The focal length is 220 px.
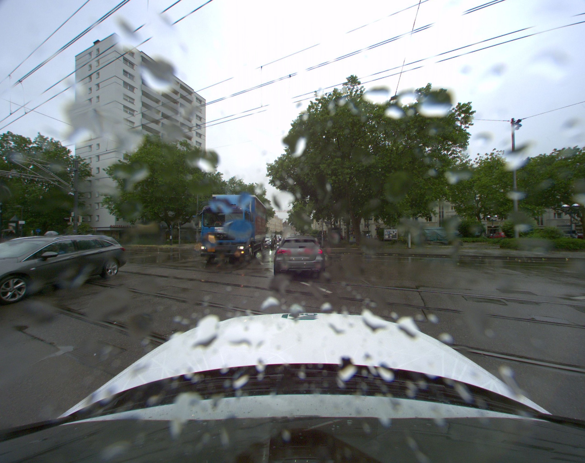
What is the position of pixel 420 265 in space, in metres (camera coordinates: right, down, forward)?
(5.88, 1.67, 10.41)

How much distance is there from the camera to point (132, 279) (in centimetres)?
727

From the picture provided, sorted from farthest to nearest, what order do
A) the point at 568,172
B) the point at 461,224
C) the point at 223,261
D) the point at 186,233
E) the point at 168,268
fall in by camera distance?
the point at 186,233 > the point at 568,172 > the point at 461,224 > the point at 223,261 > the point at 168,268

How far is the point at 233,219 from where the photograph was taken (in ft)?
43.1

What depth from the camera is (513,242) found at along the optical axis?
19.0m

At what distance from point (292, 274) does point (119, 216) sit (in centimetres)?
5158

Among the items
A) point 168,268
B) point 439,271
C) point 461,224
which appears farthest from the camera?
point 461,224

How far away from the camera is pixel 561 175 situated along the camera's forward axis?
36.8 m

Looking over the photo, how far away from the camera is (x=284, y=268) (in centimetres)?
696

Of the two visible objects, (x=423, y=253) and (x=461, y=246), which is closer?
(x=423, y=253)

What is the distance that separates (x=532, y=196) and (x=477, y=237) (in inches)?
1167

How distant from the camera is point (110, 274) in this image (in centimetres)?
775

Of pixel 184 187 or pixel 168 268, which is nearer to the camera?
pixel 168 268

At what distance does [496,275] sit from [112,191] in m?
57.7

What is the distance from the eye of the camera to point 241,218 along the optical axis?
1185 centimetres

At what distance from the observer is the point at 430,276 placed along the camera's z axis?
746cm

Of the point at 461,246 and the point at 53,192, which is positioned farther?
the point at 53,192

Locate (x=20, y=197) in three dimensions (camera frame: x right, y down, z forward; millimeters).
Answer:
(-50683, -5927, 40209)

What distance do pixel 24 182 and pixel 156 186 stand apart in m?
28.9

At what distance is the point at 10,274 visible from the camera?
4940 mm

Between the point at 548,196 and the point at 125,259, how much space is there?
217ft

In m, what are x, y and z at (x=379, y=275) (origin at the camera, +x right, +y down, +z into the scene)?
(2.98, 1.60, 7.88)

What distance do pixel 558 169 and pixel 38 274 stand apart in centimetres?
6153
